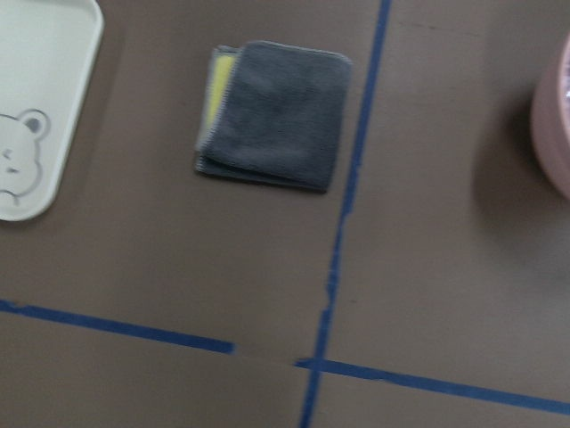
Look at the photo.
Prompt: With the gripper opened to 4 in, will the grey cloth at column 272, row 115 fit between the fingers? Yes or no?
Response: No.

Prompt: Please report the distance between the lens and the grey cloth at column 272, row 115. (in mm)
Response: 367 mm.

